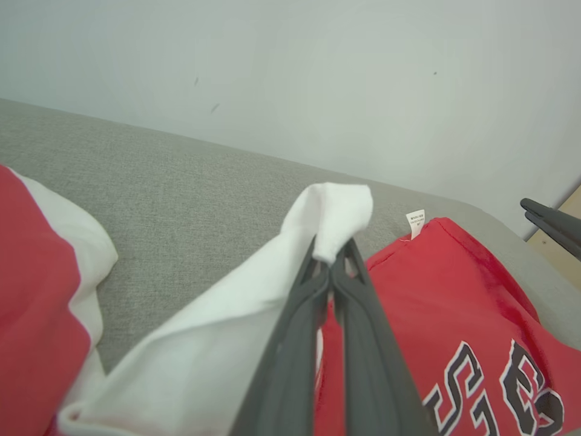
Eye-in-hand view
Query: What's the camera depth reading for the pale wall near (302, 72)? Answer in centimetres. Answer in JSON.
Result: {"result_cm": 47.8}
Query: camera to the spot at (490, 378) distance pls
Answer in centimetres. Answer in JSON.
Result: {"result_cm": 15.9}
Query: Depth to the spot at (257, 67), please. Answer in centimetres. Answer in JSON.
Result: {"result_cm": 45.7}
